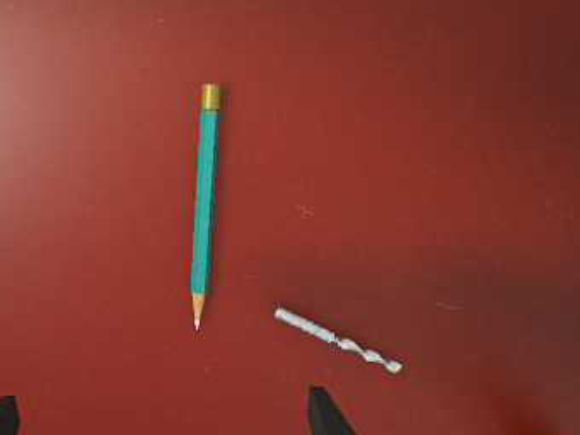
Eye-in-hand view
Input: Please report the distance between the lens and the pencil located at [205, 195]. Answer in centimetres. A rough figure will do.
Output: 20
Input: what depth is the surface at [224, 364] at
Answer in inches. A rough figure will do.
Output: 9
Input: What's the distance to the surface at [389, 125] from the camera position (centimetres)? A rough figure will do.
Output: 22
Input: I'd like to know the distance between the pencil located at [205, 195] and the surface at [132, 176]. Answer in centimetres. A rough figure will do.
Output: 4
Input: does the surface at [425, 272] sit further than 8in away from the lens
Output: yes
